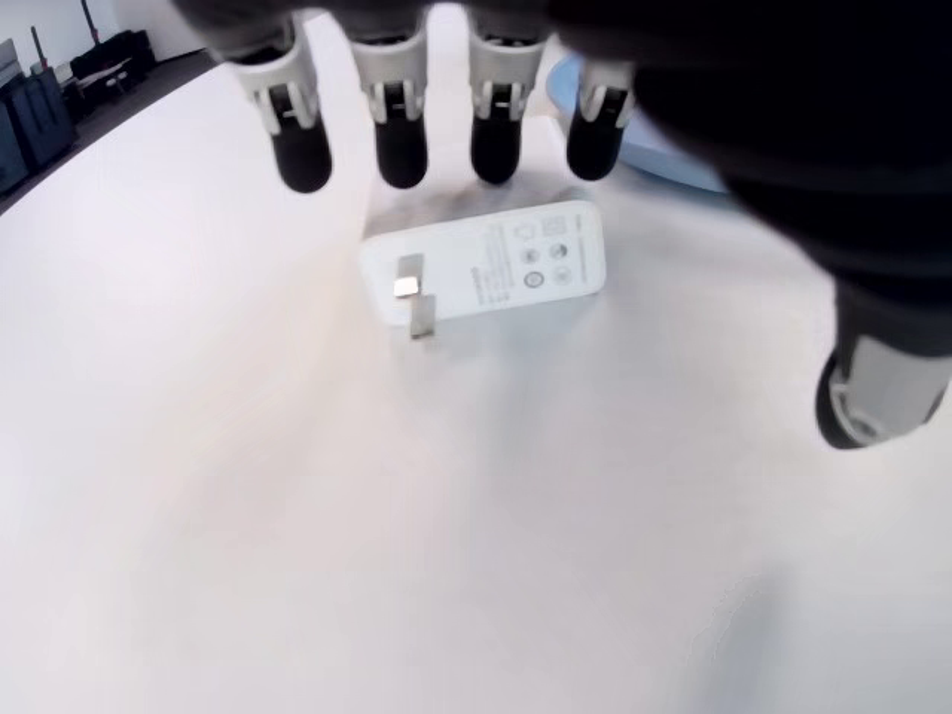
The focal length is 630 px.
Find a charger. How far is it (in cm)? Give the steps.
Position in the image: (491, 271)
Edges: (361, 256), (589, 199)
Size in pixels = sqrt((589 - 361)^2 + (256 - 199)^2) = 235 px
True size ≈ 6.2 cm
Distance = focal length * true size / size in pixels = 630 * 6.2 / 235 = 16.6 cm
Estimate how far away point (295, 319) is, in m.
0.19
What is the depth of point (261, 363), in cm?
18.2
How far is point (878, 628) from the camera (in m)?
0.09
